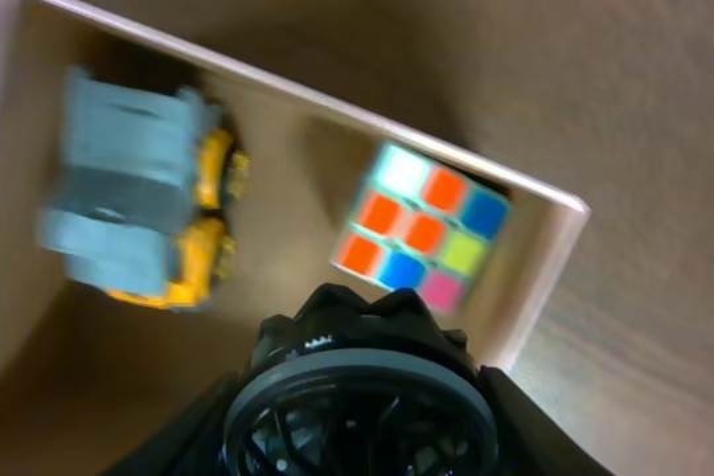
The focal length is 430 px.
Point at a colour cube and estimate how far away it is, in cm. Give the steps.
Position in the image: (426, 218)
Endpoints: (357, 201), (485, 258)
Size in the image = sqrt((485 - 357)**2 + (258 - 201)**2) = 140 px
Real size ~ 5.8 cm
Distance from the camera = focal length * real size / size in the image = 430 * 5.8 / 140 = 17.8 cm
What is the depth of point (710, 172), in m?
0.234
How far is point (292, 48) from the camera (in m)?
0.217
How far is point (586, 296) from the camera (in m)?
0.248
